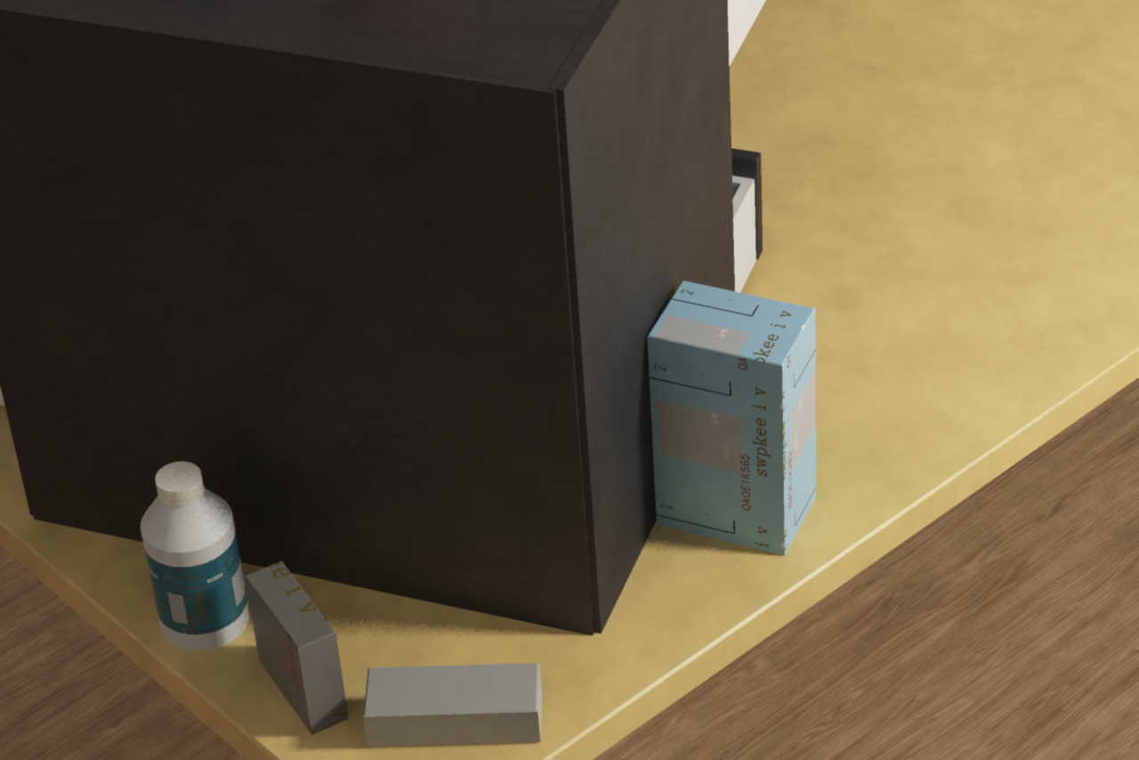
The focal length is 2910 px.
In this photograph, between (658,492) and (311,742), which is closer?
(311,742)

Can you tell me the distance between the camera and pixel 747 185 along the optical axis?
218.6cm

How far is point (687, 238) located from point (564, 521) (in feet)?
0.743

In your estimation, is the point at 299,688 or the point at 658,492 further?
the point at 658,492

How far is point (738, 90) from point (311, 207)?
730mm

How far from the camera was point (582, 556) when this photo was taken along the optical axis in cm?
190.1

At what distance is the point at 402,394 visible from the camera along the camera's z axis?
1.865 m

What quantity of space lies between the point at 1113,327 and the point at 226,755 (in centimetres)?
118.0

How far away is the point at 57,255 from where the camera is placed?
6.213ft

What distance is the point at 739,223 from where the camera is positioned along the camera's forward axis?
85.58 inches

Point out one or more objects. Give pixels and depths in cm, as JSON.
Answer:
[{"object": "block", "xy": [453, 705], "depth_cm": 186.0}, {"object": "box", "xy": [733, 416], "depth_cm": 193.3}]

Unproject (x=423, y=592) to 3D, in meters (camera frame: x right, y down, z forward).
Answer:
(-0.099, 0.144, 1.975)

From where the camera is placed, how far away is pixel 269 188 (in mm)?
1793

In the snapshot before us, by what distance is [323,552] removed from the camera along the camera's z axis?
1.985 m

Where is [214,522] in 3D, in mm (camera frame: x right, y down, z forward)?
(-233, 94, 1906)

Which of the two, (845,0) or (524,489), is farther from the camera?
(845,0)

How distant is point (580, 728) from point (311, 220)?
373 millimetres

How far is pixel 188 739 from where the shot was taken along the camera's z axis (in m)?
2.990
